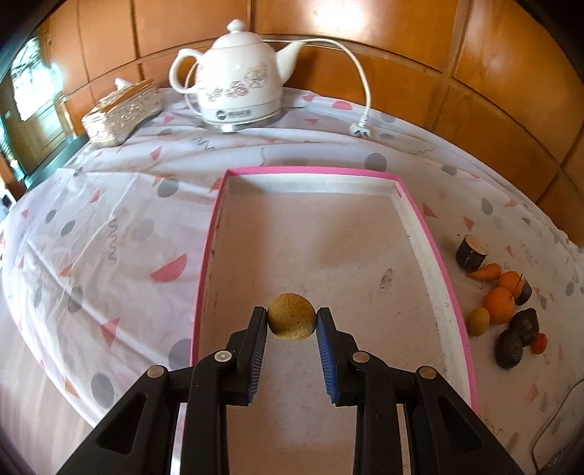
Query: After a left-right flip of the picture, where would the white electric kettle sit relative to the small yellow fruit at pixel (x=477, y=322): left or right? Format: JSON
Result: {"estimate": "right"}
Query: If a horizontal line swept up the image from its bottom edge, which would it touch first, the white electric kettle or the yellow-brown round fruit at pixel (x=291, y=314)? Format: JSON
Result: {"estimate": "the yellow-brown round fruit"}
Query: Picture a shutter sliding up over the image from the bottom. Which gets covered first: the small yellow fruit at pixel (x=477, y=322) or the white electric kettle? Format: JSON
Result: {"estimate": "the small yellow fruit"}
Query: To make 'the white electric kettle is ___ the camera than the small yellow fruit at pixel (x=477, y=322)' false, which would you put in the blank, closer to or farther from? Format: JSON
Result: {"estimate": "closer to"}
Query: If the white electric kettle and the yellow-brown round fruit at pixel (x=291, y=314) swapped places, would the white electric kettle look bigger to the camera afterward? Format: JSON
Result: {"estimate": "yes"}
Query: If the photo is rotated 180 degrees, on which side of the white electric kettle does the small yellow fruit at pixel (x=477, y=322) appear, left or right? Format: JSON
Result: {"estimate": "left"}
